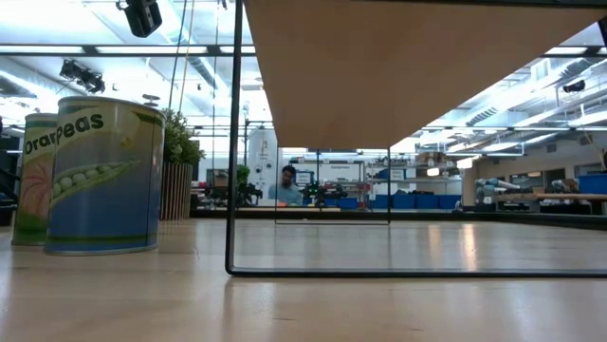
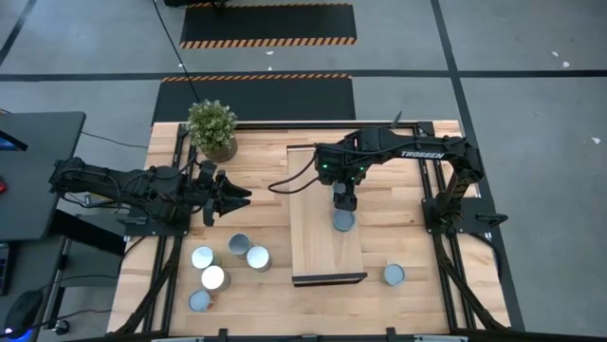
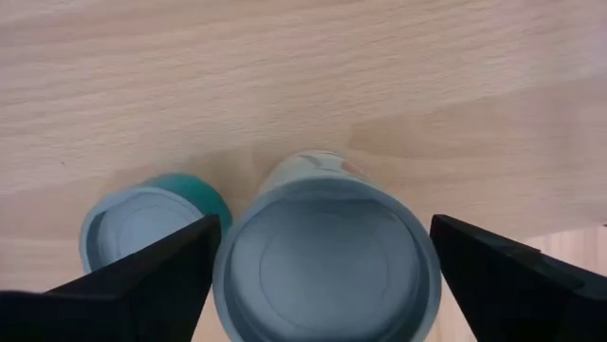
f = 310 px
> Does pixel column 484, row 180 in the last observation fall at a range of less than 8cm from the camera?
No
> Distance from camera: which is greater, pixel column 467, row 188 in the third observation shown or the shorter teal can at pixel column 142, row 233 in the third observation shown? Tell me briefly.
I think pixel column 467, row 188 in the third observation shown.
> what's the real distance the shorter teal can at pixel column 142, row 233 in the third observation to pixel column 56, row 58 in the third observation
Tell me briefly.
Around 10.6cm, point to point.
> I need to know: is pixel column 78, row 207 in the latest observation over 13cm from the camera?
Yes
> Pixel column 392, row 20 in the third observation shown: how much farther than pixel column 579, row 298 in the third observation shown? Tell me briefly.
The gap is 9.7cm.
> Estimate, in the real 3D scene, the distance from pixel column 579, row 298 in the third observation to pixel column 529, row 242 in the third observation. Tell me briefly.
Roughly 14.1cm in a straight line.
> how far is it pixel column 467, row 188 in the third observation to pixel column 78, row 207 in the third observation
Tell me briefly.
About 21.8cm apart.
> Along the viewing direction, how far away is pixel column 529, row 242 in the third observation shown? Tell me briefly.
Estimated at 17.3cm.
